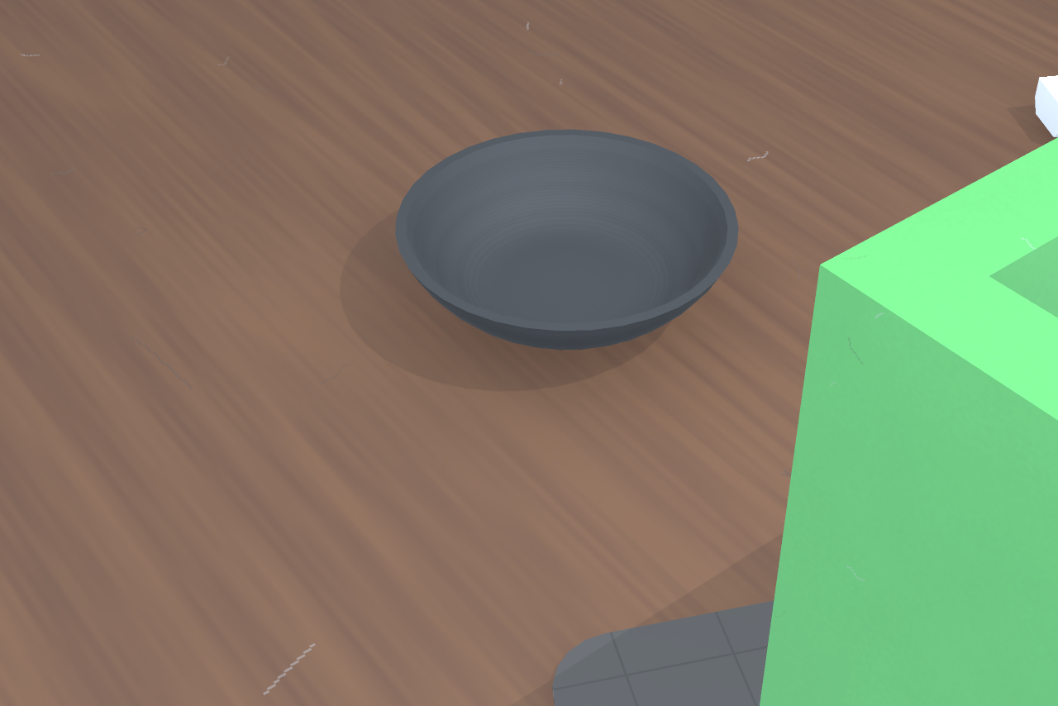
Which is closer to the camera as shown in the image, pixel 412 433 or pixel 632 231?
pixel 412 433

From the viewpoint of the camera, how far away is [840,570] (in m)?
0.21

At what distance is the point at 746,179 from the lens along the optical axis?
505mm

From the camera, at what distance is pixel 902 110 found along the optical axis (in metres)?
0.54

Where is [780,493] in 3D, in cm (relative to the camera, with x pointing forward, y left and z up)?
(40.1, -6.2, -3.5)

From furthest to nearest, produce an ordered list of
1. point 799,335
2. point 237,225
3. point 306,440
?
point 237,225, point 799,335, point 306,440

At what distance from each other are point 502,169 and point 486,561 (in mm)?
140

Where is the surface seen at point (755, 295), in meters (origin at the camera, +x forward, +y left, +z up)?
(0.461, -0.064, 0.016)

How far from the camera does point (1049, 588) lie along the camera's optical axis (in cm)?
18.0

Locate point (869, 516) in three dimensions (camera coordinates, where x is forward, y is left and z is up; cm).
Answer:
(20.1, -4.2, -2.0)

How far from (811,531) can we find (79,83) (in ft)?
1.33

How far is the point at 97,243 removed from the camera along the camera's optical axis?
1.581ft

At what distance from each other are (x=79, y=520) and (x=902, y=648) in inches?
9.64

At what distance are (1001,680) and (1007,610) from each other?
0.45 inches

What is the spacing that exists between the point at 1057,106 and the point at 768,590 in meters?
0.22

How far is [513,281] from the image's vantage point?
0.46m

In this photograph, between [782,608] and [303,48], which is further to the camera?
[303,48]

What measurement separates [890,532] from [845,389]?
0.063ft

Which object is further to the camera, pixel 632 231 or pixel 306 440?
pixel 632 231

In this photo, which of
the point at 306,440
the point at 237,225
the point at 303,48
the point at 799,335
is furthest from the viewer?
the point at 303,48

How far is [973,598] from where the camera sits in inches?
7.54

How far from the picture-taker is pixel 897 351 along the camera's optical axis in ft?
0.60

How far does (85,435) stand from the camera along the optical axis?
418 millimetres
